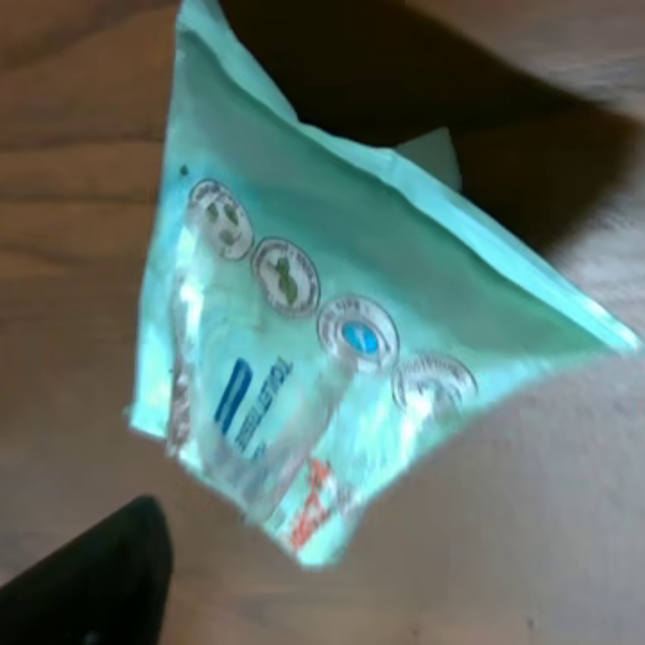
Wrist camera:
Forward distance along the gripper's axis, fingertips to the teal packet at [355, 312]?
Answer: 0.8 cm
